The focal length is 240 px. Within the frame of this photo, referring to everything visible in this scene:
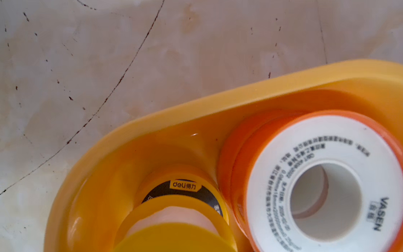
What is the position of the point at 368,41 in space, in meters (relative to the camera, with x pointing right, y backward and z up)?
(0.094, -0.155, 0.045)

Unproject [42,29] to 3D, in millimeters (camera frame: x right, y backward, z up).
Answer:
(-89, -127, 50)

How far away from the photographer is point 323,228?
109mm

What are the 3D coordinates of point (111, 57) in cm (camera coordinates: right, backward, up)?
(-5.2, -13.4, 3.6)

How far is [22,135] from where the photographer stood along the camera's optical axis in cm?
12.8

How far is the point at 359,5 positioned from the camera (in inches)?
6.03

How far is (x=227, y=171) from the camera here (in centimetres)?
13.5

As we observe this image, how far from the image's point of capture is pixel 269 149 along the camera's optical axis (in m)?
0.101

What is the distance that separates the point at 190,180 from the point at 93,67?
8.1cm

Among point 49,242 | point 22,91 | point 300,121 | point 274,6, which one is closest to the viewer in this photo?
point 49,242

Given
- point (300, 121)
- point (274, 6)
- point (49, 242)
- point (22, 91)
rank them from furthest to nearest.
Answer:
1. point (274, 6)
2. point (22, 91)
3. point (300, 121)
4. point (49, 242)

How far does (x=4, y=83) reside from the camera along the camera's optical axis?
125 mm

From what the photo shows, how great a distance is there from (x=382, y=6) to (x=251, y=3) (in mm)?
75

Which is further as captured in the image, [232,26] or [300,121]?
[232,26]

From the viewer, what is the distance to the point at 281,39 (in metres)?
0.148

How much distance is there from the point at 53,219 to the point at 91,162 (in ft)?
0.072

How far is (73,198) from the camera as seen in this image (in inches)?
2.99

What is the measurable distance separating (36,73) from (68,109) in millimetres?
26

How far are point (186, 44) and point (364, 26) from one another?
0.102 metres

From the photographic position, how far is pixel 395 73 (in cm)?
9.3

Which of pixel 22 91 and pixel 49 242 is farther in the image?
pixel 22 91

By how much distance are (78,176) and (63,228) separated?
1.7 centimetres

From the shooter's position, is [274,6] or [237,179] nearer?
[237,179]
